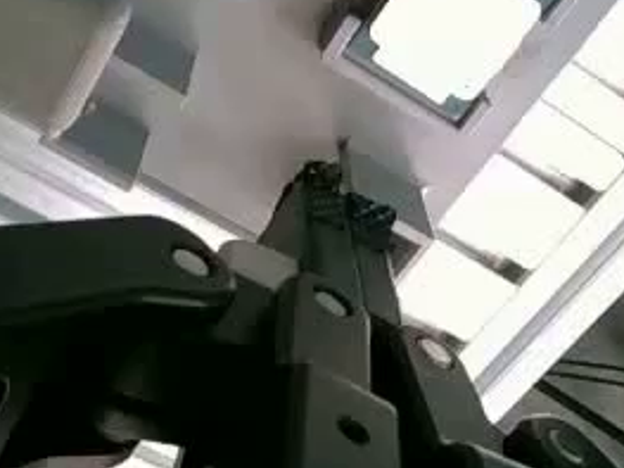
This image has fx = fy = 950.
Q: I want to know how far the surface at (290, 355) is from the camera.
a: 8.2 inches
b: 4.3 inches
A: b
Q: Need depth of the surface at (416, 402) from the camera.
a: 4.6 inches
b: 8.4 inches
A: a
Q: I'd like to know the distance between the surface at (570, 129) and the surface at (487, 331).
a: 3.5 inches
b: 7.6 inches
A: a
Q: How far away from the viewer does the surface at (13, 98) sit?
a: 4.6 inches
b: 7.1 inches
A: b
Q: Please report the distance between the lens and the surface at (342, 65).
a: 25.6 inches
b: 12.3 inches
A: b
